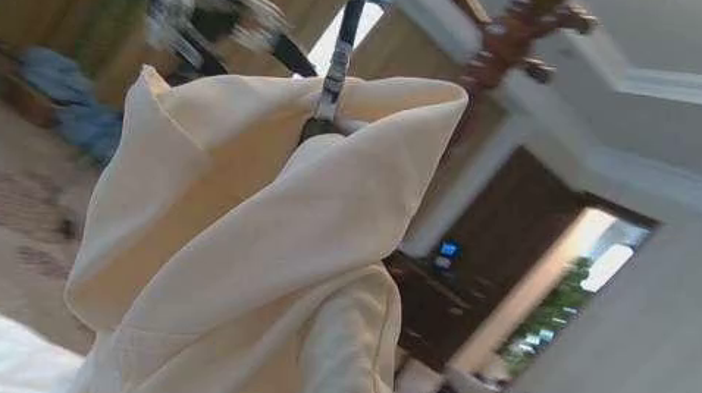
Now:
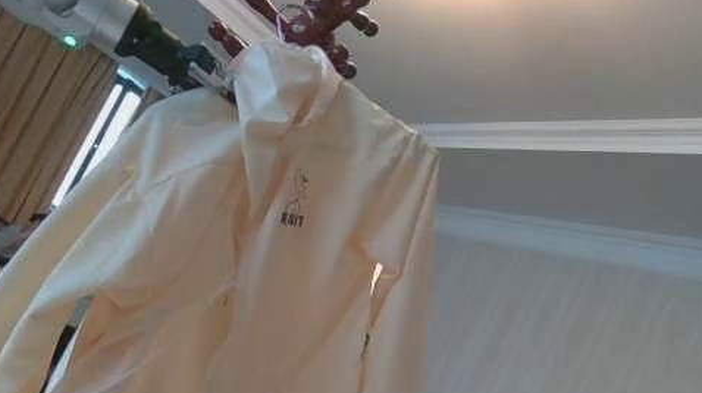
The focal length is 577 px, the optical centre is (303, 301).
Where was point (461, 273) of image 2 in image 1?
[693, 256]
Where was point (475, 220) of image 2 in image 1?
out of view
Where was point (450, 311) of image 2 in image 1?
[665, 295]
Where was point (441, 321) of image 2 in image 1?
[651, 304]
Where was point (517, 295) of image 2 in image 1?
out of view
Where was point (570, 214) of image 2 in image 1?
out of view
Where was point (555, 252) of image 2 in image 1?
out of view
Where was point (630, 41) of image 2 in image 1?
out of view
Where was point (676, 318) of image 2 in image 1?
out of view
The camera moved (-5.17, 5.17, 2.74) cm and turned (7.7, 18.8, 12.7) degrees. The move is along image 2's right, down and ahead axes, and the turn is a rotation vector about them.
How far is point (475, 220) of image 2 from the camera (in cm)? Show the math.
In image 1: out of view, so can't triangulate
Depth ≈ 461.1 cm
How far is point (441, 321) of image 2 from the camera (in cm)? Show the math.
In image 1: (651, 304)
Lens distortion: small
Without the rotation = (651, 304) rotated by (-7.7, -18.8, -12.7) degrees = (432, 329)
Shift in x = 432 - 441 = -9 px, too small to triangulate
Depth ≈ 441.3 cm
